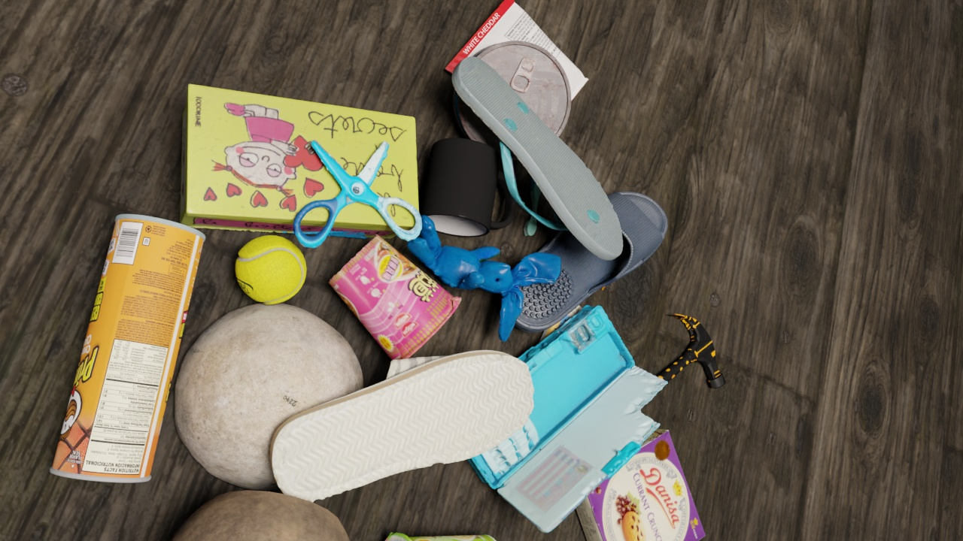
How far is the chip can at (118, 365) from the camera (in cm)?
59.1
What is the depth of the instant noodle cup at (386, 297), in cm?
70.3
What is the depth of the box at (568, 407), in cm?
77.0
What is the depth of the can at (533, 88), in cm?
79.2
